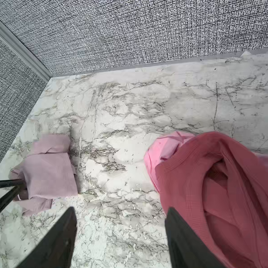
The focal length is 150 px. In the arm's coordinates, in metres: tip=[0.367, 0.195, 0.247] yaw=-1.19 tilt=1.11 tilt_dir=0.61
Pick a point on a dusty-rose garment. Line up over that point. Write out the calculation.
Dusty-rose garment: pixel (227, 187)
Spot straight below the gripper: (174, 230)
Error right in the picture ≈ 0.085 m
Error up in the picture ≈ 0.037 m
Picture right, in the arm's axes = (cos(yaw), sin(yaw)) = (cos(-1.19), sin(-1.19)) = (0.372, -0.928)
Picture up, in the arm's axes = (-sin(yaw), cos(yaw)) = (0.928, 0.372)
Move = error right · picture right + error up · picture up = 0.085 · (0.372, -0.928) + 0.037 · (0.928, 0.372) = (0.066, -0.065) m
New position = tip + move = (0.367, 0.195) + (0.066, -0.065) = (0.433, 0.130) m
Distance to move = √(0.066² + (-0.065)²) = 0.093 m
Lined up to begin with (within 0.02 m)? 0.093 ≥ 0.02, so no
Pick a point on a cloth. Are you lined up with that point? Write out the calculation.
Cloth: pixel (49, 170)
Spot straight below the gripper: (174, 230)
Error right in the picture ≈ -0.272 m
Error up in the picture ≈ 0.125 m
Picture right, in the arm's axes = (cos(yaw), sin(yaw)) = (cos(-1.19), sin(-1.19)) = (0.372, -0.928)
Picture up, in the arm's axes = (-sin(yaw), cos(yaw)) = (0.928, 0.372)
Move = error right · picture right + error up · picture up = -0.272 · (0.372, -0.928) + 0.125 · (0.928, 0.372) = (0.015, 0.299) m
New position = tip + move = (0.367, 0.195) + (0.015, 0.299) = (0.382, 0.494) m
Distance to move = √(0.015² + 0.299²) = 0.299 m
Lined up (within 0.02 m)? 0.299 ≥ 0.02, so no
